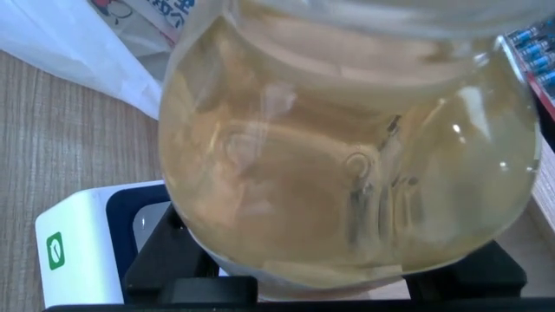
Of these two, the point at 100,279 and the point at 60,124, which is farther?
the point at 60,124

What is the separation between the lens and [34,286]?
154mm

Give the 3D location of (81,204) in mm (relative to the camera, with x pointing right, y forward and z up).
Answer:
(-98, 140, -26)

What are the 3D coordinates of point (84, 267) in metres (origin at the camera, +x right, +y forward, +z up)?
(-0.092, 0.134, -0.054)

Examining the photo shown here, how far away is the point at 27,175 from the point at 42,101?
0.188 ft

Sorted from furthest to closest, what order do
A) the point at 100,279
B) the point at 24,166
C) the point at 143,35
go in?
the point at 143,35 → the point at 24,166 → the point at 100,279

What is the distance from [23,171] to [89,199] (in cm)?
7.1

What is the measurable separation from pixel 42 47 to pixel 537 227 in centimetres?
38.6

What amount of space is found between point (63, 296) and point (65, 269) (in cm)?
1.3

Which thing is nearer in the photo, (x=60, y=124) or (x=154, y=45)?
(x=60, y=124)

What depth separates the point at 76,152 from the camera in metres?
0.201

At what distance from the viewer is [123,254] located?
0.141 meters

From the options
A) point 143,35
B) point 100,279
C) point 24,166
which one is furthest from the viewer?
point 143,35

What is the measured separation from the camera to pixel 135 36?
285 mm

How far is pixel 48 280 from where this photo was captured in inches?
5.82

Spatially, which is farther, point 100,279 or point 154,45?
point 154,45

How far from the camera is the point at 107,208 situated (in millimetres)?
145

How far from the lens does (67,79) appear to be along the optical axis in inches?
8.39

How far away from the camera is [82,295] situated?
5.13 inches

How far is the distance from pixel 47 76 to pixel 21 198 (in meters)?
0.095

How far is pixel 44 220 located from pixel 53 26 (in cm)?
11.4

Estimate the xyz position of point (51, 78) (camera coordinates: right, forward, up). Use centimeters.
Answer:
(-16.7, 20.9, 5.6)

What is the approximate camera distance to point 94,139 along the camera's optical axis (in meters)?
0.215
